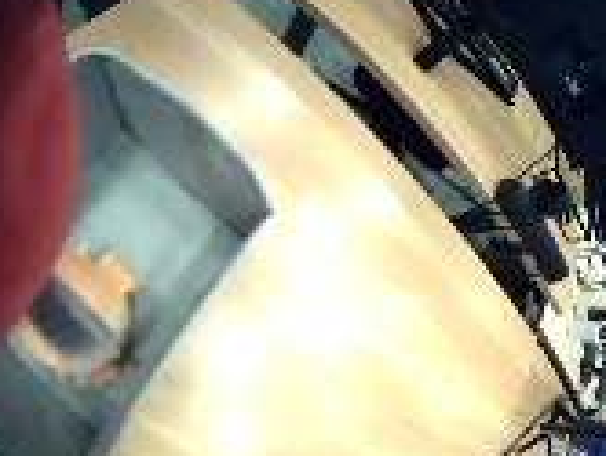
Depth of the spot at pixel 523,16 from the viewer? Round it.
11 in
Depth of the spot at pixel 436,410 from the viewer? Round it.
16 in
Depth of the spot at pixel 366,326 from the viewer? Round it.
16 in
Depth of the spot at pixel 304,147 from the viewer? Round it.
16 in
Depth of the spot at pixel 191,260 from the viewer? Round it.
13 in
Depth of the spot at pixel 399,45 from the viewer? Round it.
17 in
